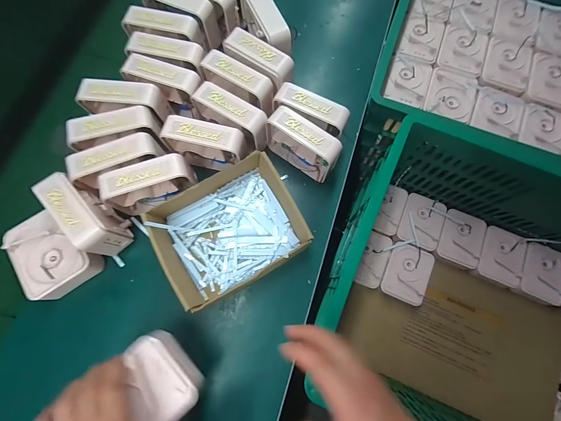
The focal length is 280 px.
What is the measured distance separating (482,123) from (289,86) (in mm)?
405

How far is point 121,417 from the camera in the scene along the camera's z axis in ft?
0.99

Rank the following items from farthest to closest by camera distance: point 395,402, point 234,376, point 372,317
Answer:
point 372,317, point 234,376, point 395,402

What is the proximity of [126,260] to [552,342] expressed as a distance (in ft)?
3.00

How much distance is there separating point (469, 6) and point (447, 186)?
42.3 centimetres

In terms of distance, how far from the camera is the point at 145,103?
45.1cm

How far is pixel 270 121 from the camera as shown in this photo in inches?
17.51

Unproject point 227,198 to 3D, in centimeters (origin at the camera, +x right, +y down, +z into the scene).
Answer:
(-9.3, -2.2, 50.1)

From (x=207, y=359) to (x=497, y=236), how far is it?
67.8 cm

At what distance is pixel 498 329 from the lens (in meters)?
0.60

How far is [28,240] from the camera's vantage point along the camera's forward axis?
1.489 feet

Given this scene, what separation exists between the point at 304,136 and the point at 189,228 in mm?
251

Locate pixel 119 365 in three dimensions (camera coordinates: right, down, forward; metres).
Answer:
(-0.190, 0.184, 0.343)

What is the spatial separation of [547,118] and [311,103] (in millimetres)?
504

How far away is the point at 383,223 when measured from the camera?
0.66 metres

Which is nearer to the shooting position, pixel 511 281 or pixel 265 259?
pixel 265 259

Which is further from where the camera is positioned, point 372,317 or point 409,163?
point 372,317

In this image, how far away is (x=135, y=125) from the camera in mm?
438

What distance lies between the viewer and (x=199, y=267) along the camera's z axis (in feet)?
1.56

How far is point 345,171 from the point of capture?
523 millimetres

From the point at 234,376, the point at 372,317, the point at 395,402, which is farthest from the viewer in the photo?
the point at 372,317

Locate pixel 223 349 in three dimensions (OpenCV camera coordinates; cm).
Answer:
(-9.2, 22.5, 45.8)

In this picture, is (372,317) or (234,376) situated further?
(372,317)
